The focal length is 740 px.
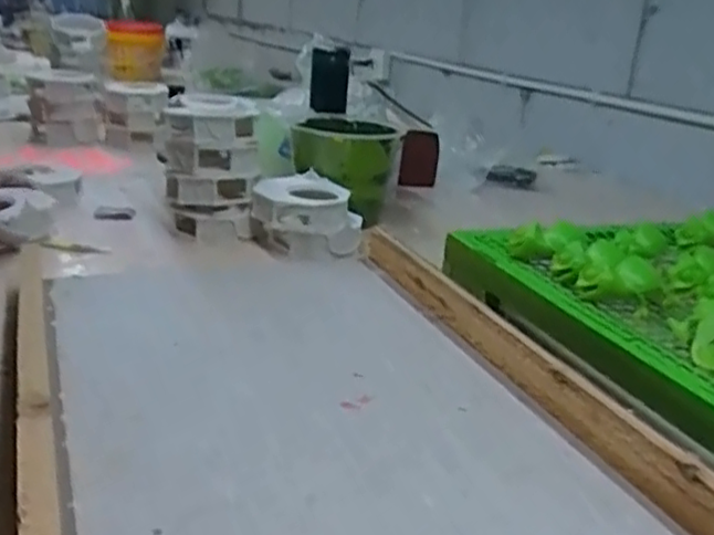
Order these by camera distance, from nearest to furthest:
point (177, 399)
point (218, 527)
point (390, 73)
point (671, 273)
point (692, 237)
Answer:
point (218, 527) → point (177, 399) → point (671, 273) → point (692, 237) → point (390, 73)

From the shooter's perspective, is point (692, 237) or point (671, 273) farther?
point (692, 237)

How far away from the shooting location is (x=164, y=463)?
48.4 centimetres

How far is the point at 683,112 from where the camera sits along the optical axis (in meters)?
1.522

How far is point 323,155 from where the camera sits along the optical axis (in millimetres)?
988

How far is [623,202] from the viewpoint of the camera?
5.056 ft

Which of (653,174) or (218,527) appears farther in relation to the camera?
(653,174)

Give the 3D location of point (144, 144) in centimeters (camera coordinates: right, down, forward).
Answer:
(-41.0, -23.7, 141.9)

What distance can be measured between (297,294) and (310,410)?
0.729ft

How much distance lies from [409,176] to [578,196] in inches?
16.54

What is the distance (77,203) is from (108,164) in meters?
0.319

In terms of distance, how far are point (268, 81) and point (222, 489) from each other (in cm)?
213.8

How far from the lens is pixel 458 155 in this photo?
136.6cm

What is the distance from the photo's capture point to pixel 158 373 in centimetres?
58.5

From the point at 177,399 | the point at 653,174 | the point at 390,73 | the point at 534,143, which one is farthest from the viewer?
the point at 390,73

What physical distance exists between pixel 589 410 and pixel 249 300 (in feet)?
1.166

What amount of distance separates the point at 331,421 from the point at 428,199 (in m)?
0.746

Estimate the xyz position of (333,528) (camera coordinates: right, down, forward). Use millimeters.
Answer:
(-14, 159, 447)

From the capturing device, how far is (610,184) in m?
1.587

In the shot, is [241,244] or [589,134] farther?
[589,134]

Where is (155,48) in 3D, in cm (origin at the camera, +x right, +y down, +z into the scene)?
(-66.2, -72.1, 241.9)

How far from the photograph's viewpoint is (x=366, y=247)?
0.919 metres

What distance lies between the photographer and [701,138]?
4.850 ft
